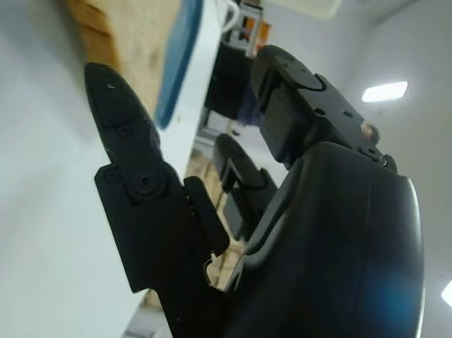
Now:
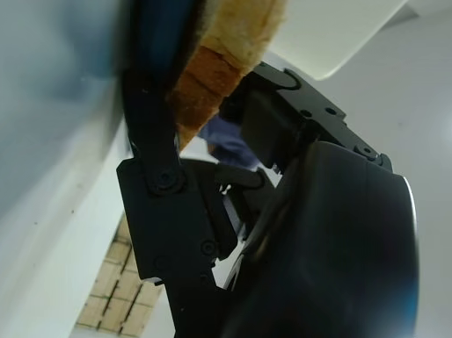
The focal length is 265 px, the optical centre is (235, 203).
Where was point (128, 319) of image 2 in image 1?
hidden
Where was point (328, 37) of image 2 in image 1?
out of view
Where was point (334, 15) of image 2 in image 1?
out of view
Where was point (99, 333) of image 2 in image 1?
hidden
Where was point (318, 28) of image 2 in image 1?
out of view
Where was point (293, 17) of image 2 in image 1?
out of view
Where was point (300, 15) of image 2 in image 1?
out of view
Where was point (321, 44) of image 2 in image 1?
out of view
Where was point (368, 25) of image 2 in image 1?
out of view
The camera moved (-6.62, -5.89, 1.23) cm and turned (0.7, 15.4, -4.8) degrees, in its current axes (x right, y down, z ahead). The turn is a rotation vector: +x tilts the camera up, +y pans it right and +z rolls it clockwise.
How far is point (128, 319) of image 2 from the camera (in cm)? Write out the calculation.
Match in image 1: hidden, so can't triangulate
Estimated depth ≈ 309.8 cm
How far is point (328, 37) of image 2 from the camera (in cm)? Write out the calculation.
Match in image 1: out of view, so can't triangulate
Estimated depth ≈ 27.0 cm
